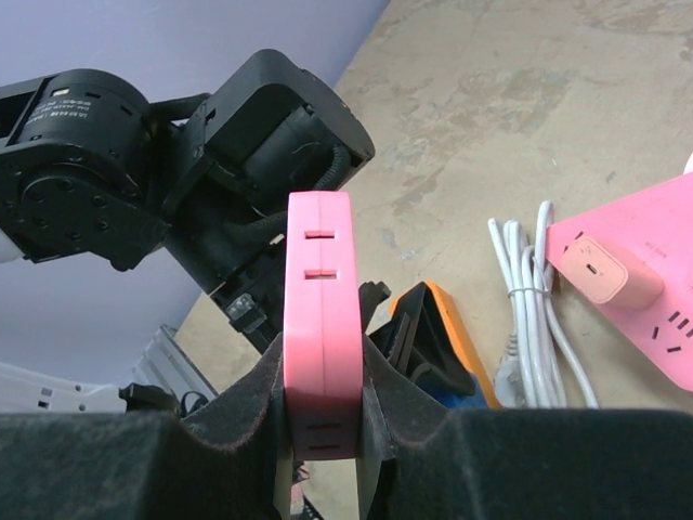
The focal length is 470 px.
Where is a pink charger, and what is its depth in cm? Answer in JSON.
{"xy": [324, 356], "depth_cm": 9.5}
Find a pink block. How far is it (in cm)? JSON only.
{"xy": [691, 224], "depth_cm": 27.6}
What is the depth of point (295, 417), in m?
0.101
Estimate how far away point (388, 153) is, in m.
0.582
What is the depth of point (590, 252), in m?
0.283
